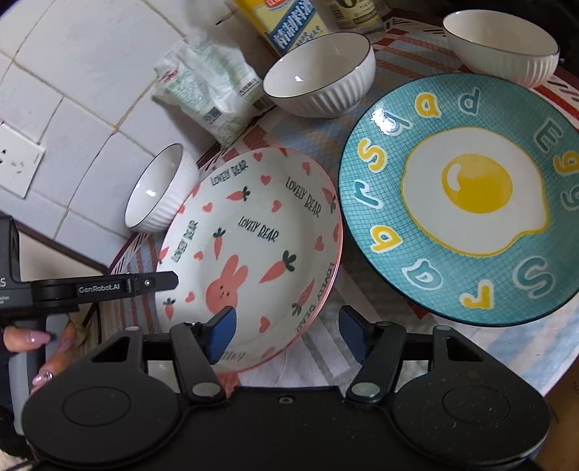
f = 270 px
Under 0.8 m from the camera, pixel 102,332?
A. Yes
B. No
A
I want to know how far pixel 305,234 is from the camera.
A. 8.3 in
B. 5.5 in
A
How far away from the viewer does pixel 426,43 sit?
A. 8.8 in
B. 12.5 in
A
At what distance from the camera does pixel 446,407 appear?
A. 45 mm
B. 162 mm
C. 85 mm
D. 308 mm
A
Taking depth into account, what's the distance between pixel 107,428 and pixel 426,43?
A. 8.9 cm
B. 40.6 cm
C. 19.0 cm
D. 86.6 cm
B
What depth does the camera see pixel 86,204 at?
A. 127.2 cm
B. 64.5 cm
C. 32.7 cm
C
